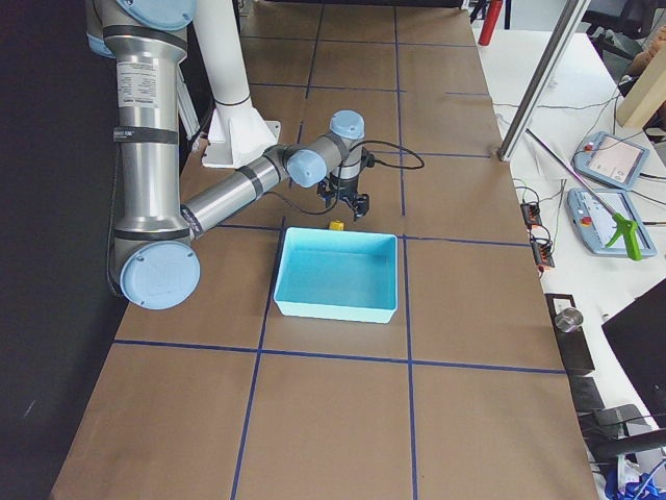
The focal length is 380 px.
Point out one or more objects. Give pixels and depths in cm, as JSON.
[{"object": "wooden board", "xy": [639, 105], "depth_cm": 164.6}, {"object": "turquoise plastic bin", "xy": [342, 275], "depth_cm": 115.3}, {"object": "black monitor corner", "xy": [636, 335], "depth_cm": 90.7}, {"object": "red cylinder", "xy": [491, 15], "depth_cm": 199.7}, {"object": "metal cup", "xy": [568, 320], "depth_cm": 108.3}, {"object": "aluminium frame post", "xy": [568, 21], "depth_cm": 103.0}]
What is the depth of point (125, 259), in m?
0.598
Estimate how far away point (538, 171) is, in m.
1.560
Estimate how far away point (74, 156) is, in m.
0.940
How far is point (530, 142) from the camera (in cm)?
165.0
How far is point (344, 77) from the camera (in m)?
1.768
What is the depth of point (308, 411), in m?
0.936
